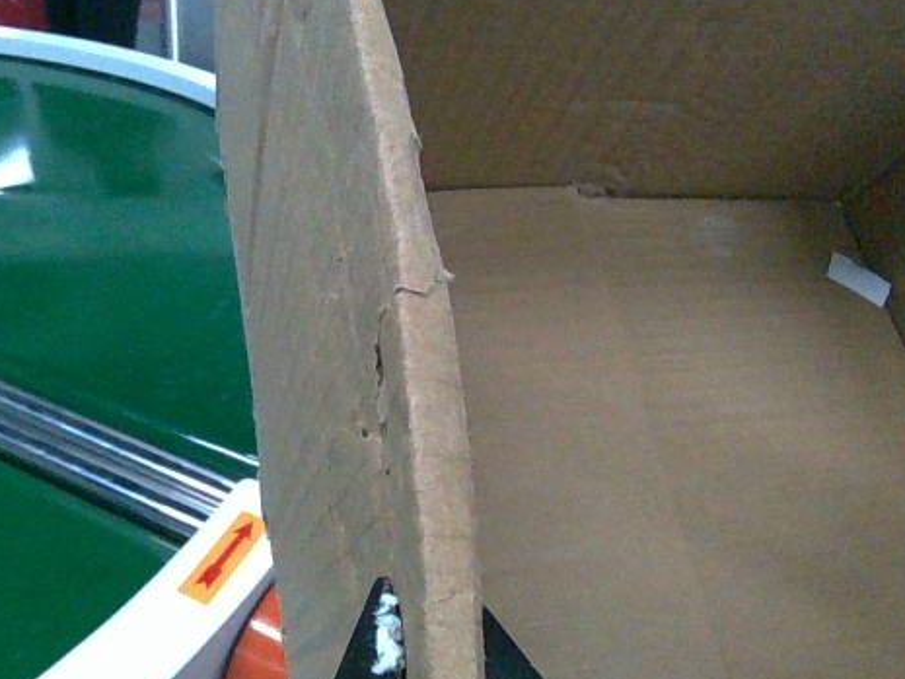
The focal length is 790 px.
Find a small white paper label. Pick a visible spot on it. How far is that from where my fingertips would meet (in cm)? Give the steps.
Where the fingertips would meet: pixel (417, 609), depth: about 10.0 cm
Small white paper label: pixel (857, 277), depth: about 36.6 cm
Ahead = object depth - fingertip depth = 36.6 - 10.0 = 26.6 cm
Right of the fingertips: about 22.9 cm
Down from the fingertips: about -9.5 cm
Distance = sqrt(ahead^2 + right^2 + down^2) = sqrt(26.6^2 + 22.9^2 + (-9.5)^2) = 36.4 cm
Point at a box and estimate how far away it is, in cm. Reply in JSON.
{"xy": [666, 446], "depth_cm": 30.7}
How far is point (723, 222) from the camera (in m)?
0.363
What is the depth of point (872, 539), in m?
0.308
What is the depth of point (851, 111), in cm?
32.0
